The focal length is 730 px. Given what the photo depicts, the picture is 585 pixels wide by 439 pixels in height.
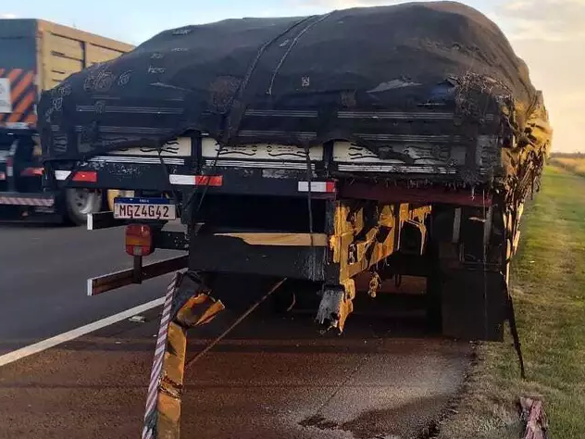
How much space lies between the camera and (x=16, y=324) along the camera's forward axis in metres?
6.88

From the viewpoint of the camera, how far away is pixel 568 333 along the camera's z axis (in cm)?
672

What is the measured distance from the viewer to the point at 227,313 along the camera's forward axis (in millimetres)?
7271

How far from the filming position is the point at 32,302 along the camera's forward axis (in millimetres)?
7758

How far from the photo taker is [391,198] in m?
4.55

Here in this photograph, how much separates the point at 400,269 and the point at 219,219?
2060 millimetres

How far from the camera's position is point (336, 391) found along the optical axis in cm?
533

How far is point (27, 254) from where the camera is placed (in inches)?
423

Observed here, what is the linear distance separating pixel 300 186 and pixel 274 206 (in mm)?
765

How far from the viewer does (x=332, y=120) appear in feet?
14.6

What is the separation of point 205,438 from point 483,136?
2449 mm

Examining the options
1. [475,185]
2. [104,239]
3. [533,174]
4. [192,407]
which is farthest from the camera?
[104,239]

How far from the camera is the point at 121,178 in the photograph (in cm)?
491

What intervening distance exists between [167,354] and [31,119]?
998 cm

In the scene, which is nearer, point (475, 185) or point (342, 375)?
point (475, 185)

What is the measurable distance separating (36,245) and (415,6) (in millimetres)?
8136

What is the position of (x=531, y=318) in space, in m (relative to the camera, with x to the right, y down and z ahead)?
(2.46, 1.01, 7.32)

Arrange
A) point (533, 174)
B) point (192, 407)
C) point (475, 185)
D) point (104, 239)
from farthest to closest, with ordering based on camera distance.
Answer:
1. point (104, 239)
2. point (533, 174)
3. point (192, 407)
4. point (475, 185)

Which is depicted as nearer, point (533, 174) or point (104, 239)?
point (533, 174)

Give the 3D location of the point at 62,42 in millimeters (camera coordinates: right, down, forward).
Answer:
(-4245, -3287, 13768)

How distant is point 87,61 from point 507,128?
11958 millimetres

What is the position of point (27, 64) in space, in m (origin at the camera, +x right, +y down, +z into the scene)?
(-4.64, -2.73, 13.11)
